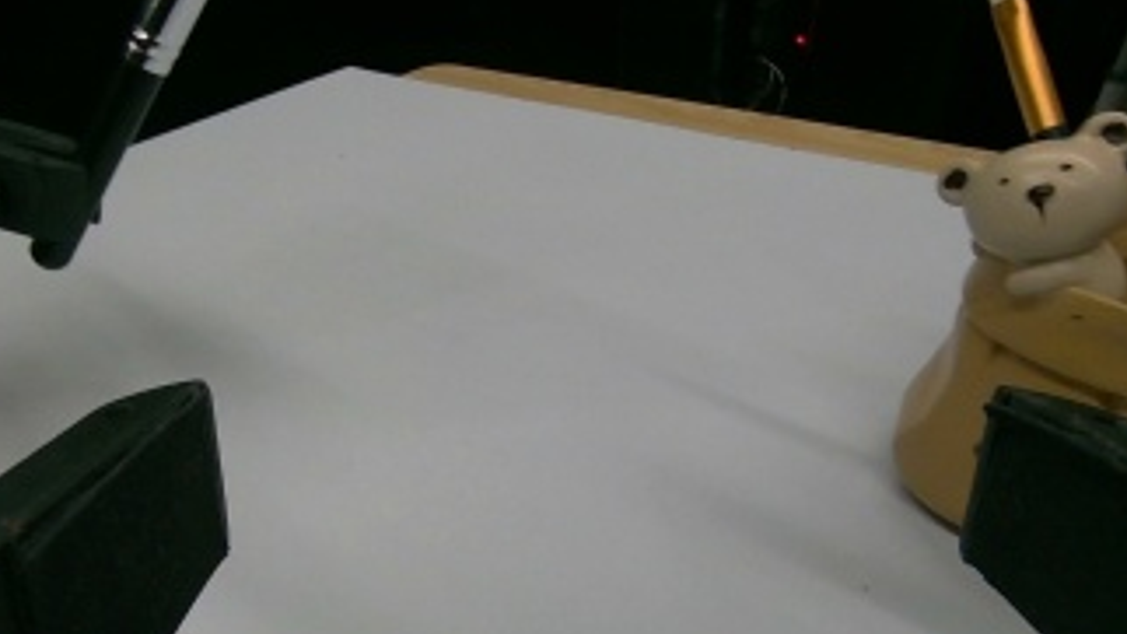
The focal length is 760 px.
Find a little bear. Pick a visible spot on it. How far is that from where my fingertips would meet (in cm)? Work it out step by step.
Where the fingertips would meet: at (583, 422), depth ≈ 11.2 cm
Little bear: at (1041, 194), depth ≈ 14.7 cm
Ahead = object depth − fingertip depth = 14.7 − 11.2 = 3.5 cm
Right of the fingertips ≈ 9.2 cm
Down from the fingertips ≈ -4.2 cm
Distance = √(ahead² + right² + down²) = √(3.5² + 9.2² + (-4.2)²) = 10.7 cm
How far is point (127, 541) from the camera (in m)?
0.07
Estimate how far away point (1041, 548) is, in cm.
8.0
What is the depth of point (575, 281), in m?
0.33
